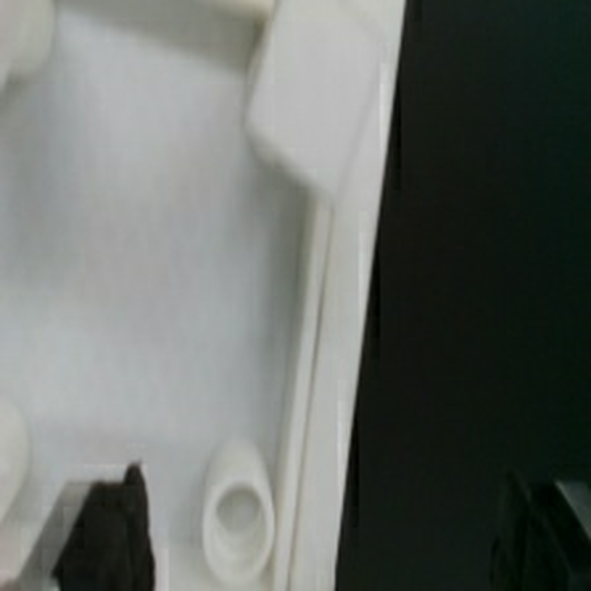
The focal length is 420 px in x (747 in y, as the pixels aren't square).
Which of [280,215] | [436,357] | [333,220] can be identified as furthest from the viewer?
[436,357]

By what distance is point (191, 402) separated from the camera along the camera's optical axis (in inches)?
8.24

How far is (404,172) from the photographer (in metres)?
0.218

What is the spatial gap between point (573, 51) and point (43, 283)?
0.278m

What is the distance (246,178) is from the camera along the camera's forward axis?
0.663 ft

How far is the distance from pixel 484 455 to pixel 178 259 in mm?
183

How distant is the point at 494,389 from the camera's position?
9.50 inches

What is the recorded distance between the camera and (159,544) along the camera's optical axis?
212mm

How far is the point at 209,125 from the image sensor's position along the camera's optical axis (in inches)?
7.73

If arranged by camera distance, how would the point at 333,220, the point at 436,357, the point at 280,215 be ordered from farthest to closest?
the point at 436,357
the point at 280,215
the point at 333,220

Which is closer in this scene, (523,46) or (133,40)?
(133,40)

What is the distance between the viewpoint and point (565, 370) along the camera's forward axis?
0.249 metres

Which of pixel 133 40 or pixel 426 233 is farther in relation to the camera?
pixel 426 233

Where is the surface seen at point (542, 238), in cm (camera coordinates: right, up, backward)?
(13.7, 1.7, -23.6)

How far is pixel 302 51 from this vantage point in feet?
0.370

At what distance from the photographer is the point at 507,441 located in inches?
9.71

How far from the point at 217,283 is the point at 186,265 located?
1.6 cm

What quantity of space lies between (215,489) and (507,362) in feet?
0.552

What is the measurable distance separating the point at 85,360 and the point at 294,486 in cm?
10.4

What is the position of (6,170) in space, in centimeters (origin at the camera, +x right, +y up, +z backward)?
(-12.9, 3.0, -18.3)

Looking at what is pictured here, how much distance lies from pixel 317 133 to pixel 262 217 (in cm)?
9.2

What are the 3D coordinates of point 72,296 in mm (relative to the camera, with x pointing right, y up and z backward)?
(-105, -2, -194)
